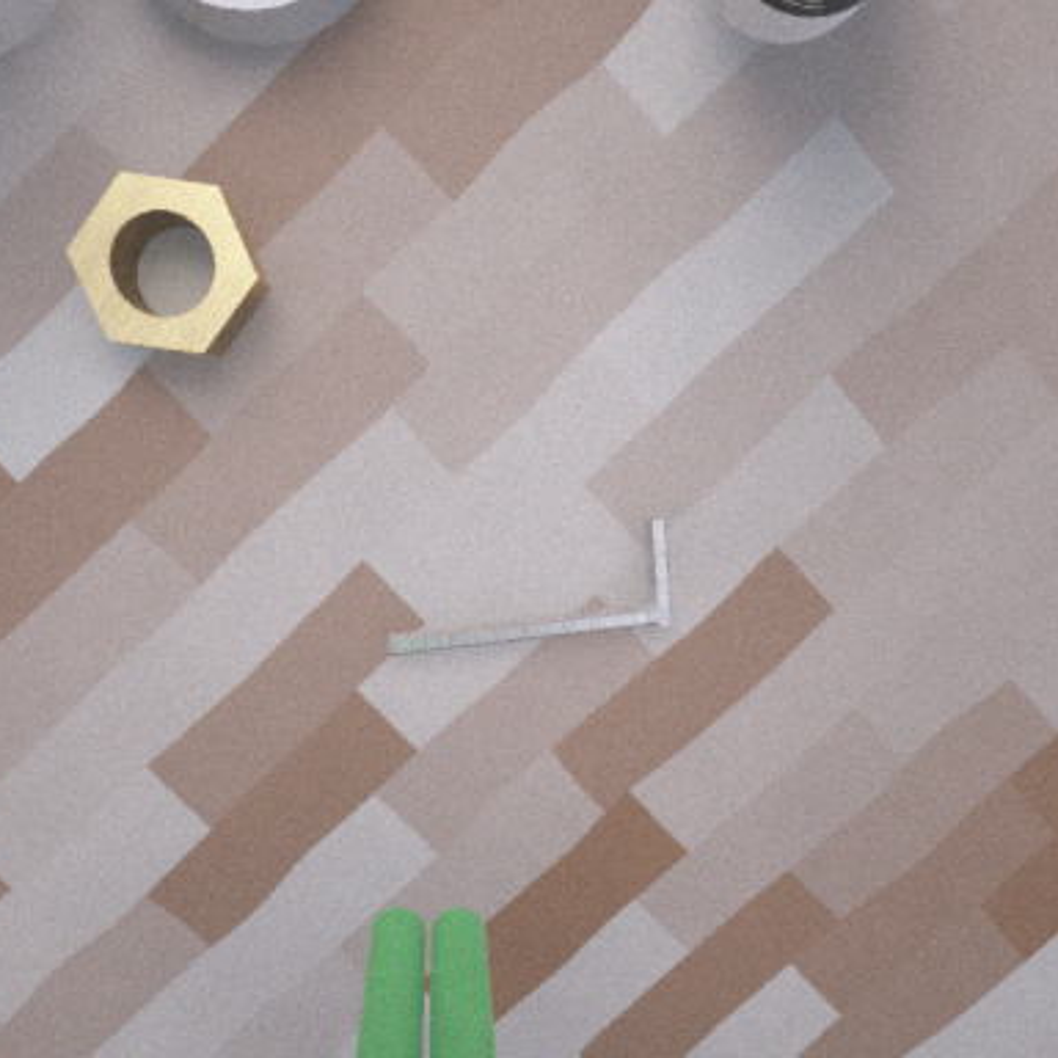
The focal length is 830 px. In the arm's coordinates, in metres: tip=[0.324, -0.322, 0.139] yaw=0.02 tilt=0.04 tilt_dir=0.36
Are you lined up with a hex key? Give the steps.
Hex key: at (560, 624)
Spot straight below the gripper: (422, 758)
Offset right in the picture ≈ 0.038 m
Offset up in the picture ≈ 0.041 m
Picture right, in the arm's axes = (cos(yaw), sin(yaw)) = (cos(0.02), sin(0.02)) = (1.000, 0.020)
Picture up, in the arm's axes = (-sin(yaw), cos(yaw)) = (-0.020, 1.000)
Move = offset right × picture right + offset up × picture up = 0.038 × (1.000, 0.020) + 0.041 × (-0.020, 1.000) = (0.037, 0.042) m
Target = tip + move = (0.324, -0.322) + (0.037, 0.042) = (0.361, -0.280) m
Length of the move = √(0.037² + 0.042²) = 0.056 m
Lined up (within 0.02 m)? 0.056 ≥ 0.02, so no
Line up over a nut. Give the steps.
Nut: at (125, 243)
Spot straight below the gripper: (422, 758)
Offset right in the picture ≈ -0.074 m
Offset up in the picture ≈ 0.138 m
Picture right, in the arm's axes = (cos(yaw), sin(yaw)) = (cos(0.02), sin(0.02)) = (1.000, 0.020)
Picture up, in the arm's axes = (-sin(yaw), cos(yaw)) = (-0.020, 1.000)
Move = offset right × picture right + offset up × picture up = -0.074 × (1.000, 0.020) + 0.138 × (-0.020, 1.000) = (-0.077, 0.137) m
Target = tip + move = (0.324, -0.322) + (-0.077, 0.137) = (0.247, -0.185) m
Length of the move = √((-0.077)² + 0.137²) = 0.157 m
Already lined up (within 0.02 m)? 0.157 ≥ 0.02, so no
